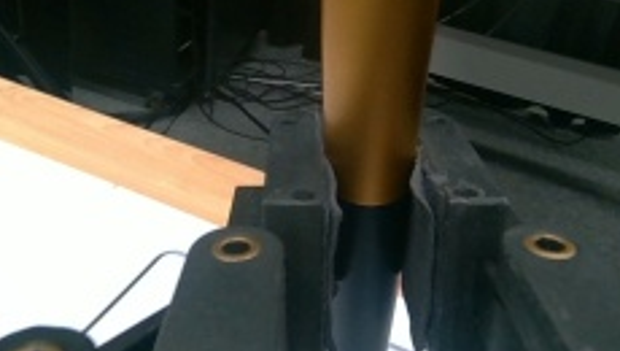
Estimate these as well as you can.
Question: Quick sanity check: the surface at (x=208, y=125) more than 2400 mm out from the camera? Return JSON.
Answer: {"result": false}

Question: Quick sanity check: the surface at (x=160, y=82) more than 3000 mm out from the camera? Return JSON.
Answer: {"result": false}

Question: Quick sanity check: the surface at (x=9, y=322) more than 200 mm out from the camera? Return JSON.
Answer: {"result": true}

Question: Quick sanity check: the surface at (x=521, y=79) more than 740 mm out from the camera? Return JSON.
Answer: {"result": true}

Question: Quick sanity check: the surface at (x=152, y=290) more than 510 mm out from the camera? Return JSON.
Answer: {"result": false}

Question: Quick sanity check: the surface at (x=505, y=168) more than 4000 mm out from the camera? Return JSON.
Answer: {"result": false}

